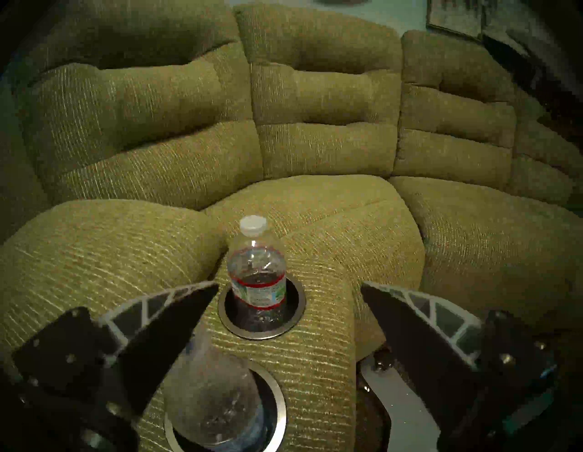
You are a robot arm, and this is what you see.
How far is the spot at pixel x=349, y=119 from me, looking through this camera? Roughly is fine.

Looks like 34 inches.

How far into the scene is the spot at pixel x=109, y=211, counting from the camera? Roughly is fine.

Looks like 11 inches.

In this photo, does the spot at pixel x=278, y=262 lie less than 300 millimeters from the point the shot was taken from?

yes

